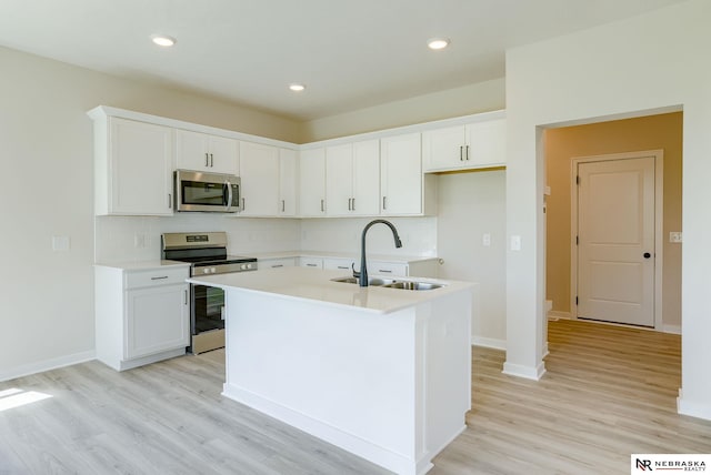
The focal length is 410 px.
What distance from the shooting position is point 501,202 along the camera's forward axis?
4.16m

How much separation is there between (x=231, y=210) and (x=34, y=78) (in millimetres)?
2019

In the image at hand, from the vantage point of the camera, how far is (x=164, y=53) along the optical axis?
3457 millimetres

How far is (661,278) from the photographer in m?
4.84

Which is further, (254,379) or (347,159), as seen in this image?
(347,159)

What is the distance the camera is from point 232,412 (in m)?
2.76

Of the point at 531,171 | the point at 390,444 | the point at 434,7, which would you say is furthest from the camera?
the point at 531,171

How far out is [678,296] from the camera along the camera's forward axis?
472 centimetres

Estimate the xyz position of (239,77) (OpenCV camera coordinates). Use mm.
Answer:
(-1135, -1569, 4027)

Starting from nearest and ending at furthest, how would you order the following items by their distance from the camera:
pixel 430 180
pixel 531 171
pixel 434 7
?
1. pixel 434 7
2. pixel 531 171
3. pixel 430 180

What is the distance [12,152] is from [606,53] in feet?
15.5

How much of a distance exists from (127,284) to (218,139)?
180 centimetres

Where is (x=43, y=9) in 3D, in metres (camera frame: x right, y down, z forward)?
(-2.08, -1.52, 2.75)

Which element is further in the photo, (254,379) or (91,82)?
(91,82)

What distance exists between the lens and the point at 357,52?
3.48m

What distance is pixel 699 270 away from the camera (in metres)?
2.67

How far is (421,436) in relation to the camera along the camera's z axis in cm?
212

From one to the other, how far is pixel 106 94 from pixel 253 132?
1.70m

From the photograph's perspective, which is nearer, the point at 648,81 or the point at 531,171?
the point at 648,81

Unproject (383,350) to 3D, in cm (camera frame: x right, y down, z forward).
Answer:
(15, 59, 216)

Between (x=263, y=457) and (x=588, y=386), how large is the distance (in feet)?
8.12

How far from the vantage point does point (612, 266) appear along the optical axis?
204 inches

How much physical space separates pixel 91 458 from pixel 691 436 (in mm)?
3403
